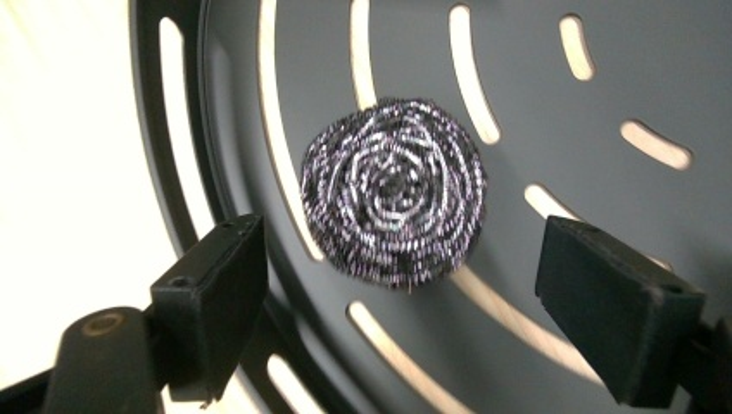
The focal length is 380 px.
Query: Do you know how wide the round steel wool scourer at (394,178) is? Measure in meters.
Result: 0.054
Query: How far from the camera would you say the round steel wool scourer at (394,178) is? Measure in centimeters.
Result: 10.7
